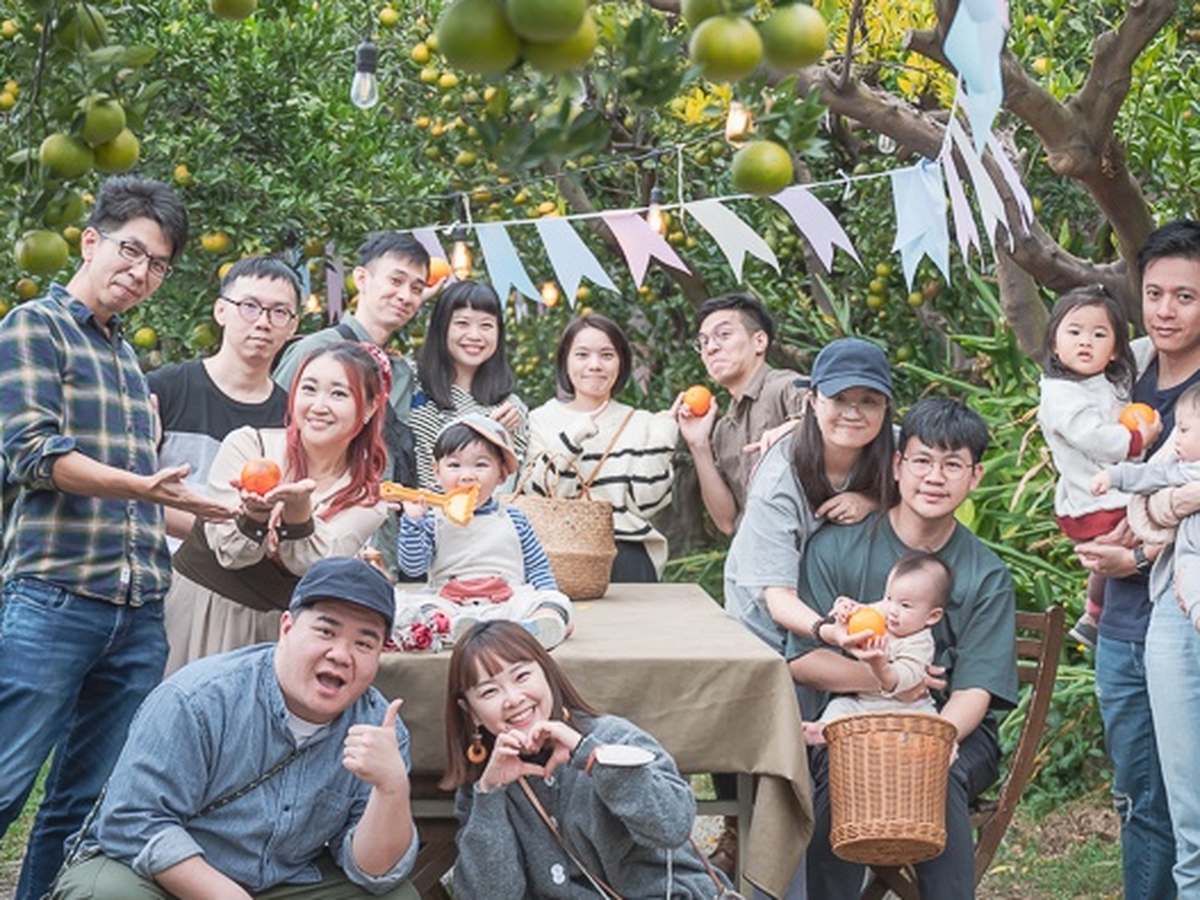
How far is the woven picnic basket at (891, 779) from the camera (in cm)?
419.1
